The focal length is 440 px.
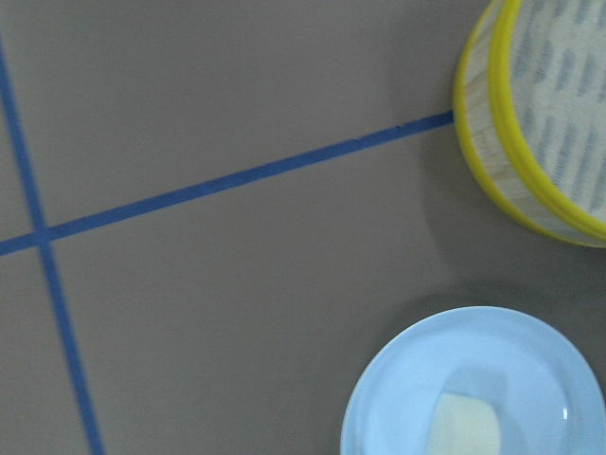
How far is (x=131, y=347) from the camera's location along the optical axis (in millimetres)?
295

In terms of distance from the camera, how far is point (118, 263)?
295 mm

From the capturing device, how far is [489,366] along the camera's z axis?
29.8cm

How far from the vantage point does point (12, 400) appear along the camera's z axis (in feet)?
0.955

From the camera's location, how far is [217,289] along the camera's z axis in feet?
0.977

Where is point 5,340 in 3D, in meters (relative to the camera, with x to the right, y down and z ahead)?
(-0.199, 0.074, 0.292)

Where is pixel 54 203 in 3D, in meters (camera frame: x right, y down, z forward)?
(-0.167, -0.017, 0.295)

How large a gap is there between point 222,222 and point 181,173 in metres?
0.043

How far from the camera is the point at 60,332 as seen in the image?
0.962 ft

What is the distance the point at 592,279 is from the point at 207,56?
1.014 ft

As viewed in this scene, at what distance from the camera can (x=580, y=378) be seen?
0.299 meters

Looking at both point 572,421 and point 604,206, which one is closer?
point 604,206

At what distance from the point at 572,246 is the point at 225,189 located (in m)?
0.245

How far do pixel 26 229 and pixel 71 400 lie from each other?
0.118 metres

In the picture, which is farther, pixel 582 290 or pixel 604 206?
pixel 582 290

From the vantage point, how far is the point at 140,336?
295mm

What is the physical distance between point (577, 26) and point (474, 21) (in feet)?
0.210

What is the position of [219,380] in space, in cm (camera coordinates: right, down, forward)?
(-5.7, 10.2, 29.6)

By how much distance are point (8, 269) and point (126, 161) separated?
106 mm

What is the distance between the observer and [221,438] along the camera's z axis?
296 millimetres
